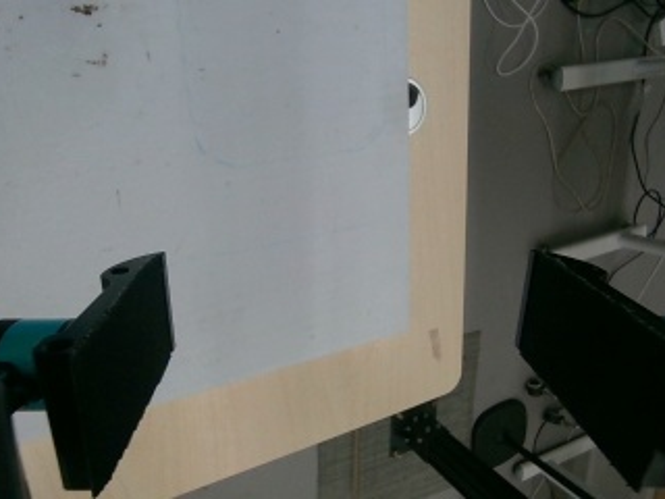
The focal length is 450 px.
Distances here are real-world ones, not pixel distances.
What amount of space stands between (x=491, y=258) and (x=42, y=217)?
5.079ft

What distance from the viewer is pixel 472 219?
1564 mm

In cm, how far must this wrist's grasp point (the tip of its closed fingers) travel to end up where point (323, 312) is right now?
34.0

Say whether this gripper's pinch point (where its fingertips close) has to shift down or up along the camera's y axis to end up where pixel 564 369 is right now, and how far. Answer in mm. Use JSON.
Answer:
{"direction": "down", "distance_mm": 18}

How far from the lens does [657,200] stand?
6.783 ft

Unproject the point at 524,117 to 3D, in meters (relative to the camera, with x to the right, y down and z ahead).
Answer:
(0.644, -0.446, 1.574)

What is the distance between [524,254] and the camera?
1730 mm

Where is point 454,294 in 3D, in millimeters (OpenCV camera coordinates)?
(145, 54, 558)

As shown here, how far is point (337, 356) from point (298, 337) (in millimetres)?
70

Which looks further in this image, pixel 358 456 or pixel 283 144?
pixel 358 456

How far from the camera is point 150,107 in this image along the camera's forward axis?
325 mm

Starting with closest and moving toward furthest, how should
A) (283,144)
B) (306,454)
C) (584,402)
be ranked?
(584,402)
(283,144)
(306,454)

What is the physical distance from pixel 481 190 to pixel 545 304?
60.22 inches

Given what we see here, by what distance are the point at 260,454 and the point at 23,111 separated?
1.261ft

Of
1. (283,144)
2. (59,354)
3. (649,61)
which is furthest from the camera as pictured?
(649,61)

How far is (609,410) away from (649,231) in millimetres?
2416

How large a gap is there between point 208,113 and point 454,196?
294mm

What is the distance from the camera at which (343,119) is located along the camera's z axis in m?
0.41

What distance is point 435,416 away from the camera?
1592 millimetres

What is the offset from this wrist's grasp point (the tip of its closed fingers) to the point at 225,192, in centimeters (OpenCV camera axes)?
(-8.9, -5.4, 25.6)

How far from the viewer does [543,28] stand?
60.00 inches

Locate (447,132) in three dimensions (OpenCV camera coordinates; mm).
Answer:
(122, -126, 495)

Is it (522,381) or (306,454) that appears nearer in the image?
(306,454)

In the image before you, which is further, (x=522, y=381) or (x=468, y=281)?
(x=522, y=381)

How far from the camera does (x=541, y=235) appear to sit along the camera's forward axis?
175.2 centimetres

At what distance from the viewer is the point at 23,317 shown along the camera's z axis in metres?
0.32

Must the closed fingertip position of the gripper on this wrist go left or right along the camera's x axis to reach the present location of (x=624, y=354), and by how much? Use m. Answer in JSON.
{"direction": "right", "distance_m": 0.050}
